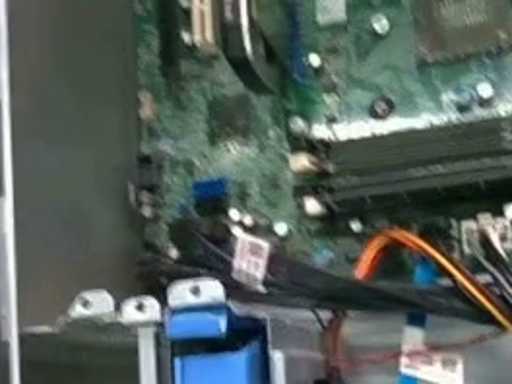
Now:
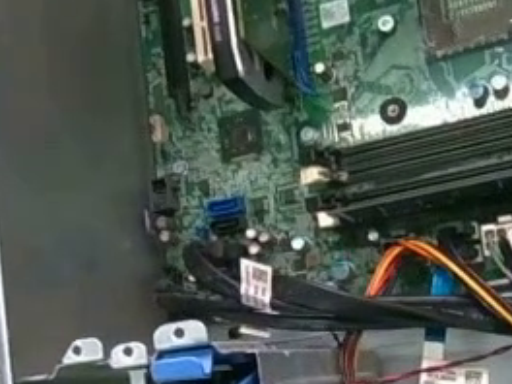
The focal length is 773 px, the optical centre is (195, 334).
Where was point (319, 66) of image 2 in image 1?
[314, 59]
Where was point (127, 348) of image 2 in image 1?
[139, 303]
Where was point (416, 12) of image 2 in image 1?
[409, 17]
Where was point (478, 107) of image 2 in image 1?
[462, 112]
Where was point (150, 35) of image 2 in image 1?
[144, 13]
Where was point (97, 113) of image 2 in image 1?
[95, 80]
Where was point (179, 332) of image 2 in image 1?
[195, 290]
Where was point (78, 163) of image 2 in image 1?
[77, 126]
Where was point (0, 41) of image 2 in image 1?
out of view
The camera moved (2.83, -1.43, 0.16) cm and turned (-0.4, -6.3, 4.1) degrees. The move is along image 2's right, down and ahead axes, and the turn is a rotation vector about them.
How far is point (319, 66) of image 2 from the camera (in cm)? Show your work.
In image 1: (314, 59)
Lens distortion: small
Without the rotation = (314, 59) rotated by (0.4, 6.3, -4.1) degrees = (382, 36)
Shift in x = 382 - 319 = 63 px
Pixels from centre = 382 - 195 = 187 px
Depth = (focal length * move right - pixels from centre * move ahead) / shift = (773 * 2.83 - 187 * 0.16) / 63 = (2187.59 - 29.92) / 63 = 2157.67 / 63 = 34.2 cm
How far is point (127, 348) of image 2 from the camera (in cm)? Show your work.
In image 1: (139, 303)
Lens distortion: small
Without the rotation = (139, 303) rotated by (0.4, 6.3, -4.1) degrees = (222, 299)
Shift in x = 222 - 127 = 95 px
Pixels from centre = 222 - 195 = 27 px
Depth = (focal length * move right - pixels from centre * move ahead) / shift = (773 * 2.83 - 27 * 0.16) / 95 = (2187.59 - 4.32) / 95 = 2183.27 / 95 = 23.0 cm
